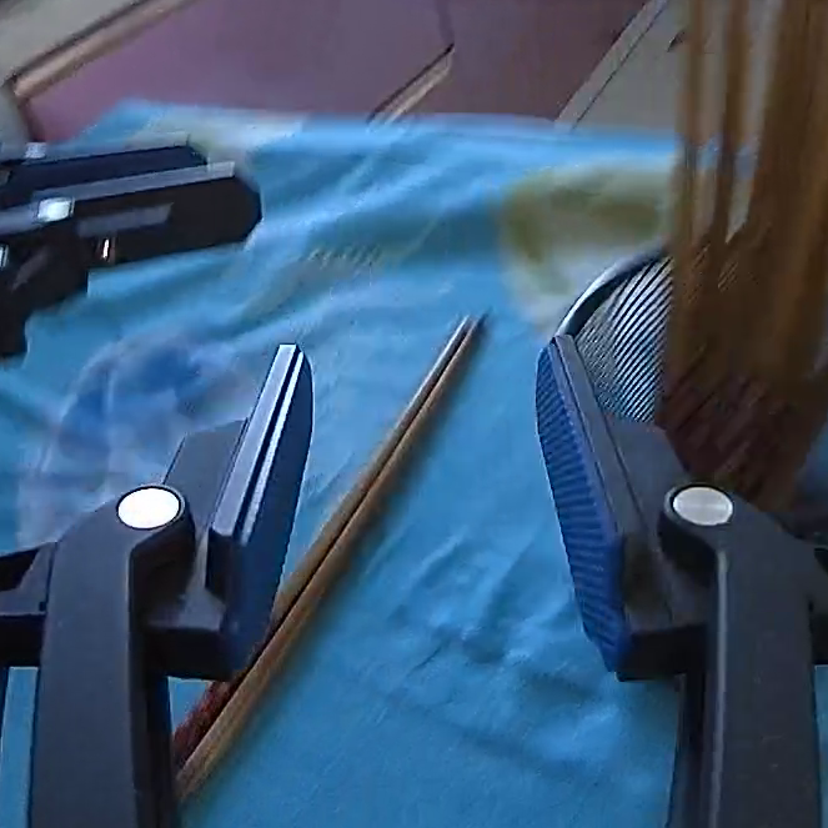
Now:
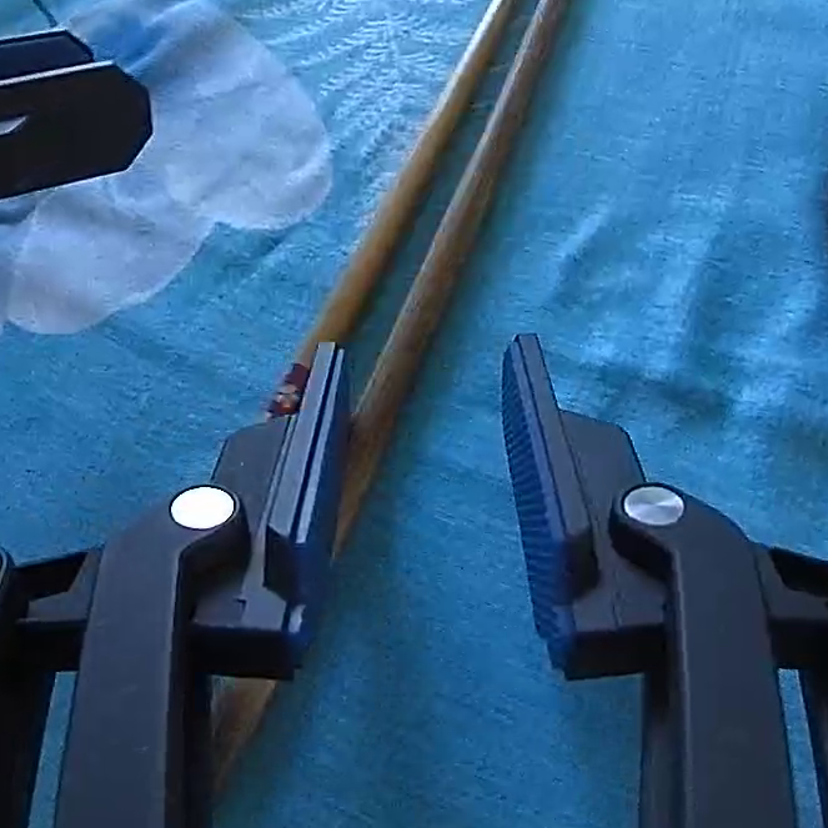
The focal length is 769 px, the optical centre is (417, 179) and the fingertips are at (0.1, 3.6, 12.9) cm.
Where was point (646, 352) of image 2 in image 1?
[464, 622]
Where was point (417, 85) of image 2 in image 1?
[361, 444]
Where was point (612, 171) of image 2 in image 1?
[465, 514]
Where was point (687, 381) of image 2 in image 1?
[482, 640]
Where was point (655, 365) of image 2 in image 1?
[467, 629]
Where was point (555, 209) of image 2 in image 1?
[427, 534]
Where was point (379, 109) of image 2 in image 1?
[334, 458]
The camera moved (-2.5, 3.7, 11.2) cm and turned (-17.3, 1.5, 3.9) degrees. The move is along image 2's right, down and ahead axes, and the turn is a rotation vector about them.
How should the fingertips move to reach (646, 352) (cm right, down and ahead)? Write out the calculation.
Match in image 1: (464, 622)
Lens distortion: large, but it has little effect on this depth
Corrected for the turn = (464, 622) rotated by (17.3, -1.5, -3.9) degrees = (459, 348)
Disparity in x = 459 - 646 = -187 px
Pixels from centre = 459 - 417 = 42 px
Depth = (focal length × move right - pixels from centre × move ahead) / disparity = (769 × (-2.5) - 42 × 11.2) / (-187) = (-1922.5 - 470.4) / (-187) = -2392.9 / (-187) = 12.8 cm
Right of the camera ≈ 4.0 cm
Down from the camera ≈ 3.0 cm
From the fingertips = (right, down, depth) - fingertips = (4.0, 3.0, 12.8) - (0.1, 3.6, 12.9) = (3.9, -0.6, -0.1) cm
Is that point where the fingertips would close? maybe
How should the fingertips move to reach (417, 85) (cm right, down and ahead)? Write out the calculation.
Match in image 1: (361, 444)
Lens distortion: too large to triangulate
Depth ≈ 18.3 cm
Right of the camera = (x - centre x) × depth / focal length = (417 - 417) × 18.3 / 769 = 0.0 cm
Down from the camera = (y - centre y) × depth / focal length = (85 - 179) × 18.3 / 769 = -2.2 cm
From the fingertips = (right, down, depth) - fingertips = (0.0, -2.2, 18.3) - (0.1, 3.6, 12.9) = (-0.1, -5.8, 5.4) cm
Is that point where the fingertips would close? no
